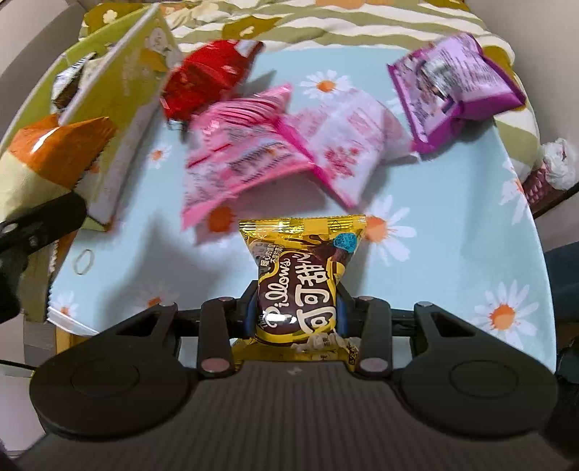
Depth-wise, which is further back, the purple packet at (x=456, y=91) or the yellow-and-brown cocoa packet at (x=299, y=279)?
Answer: purple packet
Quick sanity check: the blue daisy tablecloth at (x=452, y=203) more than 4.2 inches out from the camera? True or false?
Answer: true
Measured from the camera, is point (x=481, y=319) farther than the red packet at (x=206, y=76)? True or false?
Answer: false
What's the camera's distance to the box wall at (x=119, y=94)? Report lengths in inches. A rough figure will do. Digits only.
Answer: 9
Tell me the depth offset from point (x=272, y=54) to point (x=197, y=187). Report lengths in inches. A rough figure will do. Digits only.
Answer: -5
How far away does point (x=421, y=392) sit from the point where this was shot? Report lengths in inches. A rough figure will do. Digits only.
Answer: 2
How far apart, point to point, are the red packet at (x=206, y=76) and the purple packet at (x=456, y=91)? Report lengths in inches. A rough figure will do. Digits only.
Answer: 9
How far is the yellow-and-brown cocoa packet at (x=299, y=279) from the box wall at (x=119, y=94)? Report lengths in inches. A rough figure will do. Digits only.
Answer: 11
